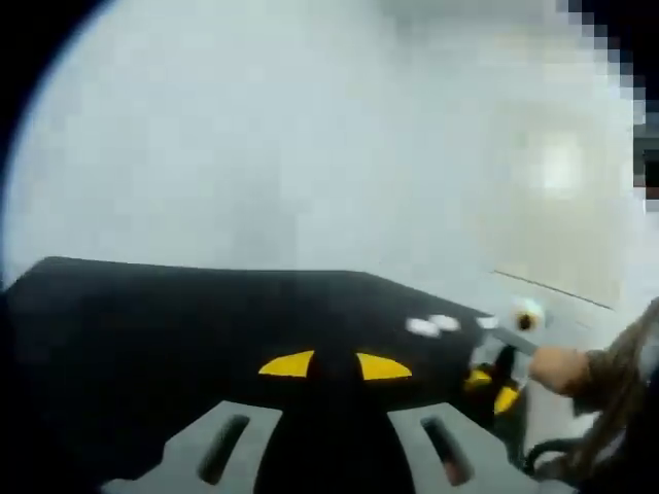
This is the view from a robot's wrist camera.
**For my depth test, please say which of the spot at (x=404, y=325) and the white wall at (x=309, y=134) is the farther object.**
white wall at (x=309, y=134)

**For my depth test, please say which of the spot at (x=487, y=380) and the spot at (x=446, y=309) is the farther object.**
spot at (x=446, y=309)

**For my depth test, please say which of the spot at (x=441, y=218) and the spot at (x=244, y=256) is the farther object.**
spot at (x=441, y=218)

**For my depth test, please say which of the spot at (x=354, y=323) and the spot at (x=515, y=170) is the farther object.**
spot at (x=515, y=170)

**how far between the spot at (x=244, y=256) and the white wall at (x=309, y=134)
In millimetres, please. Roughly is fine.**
433

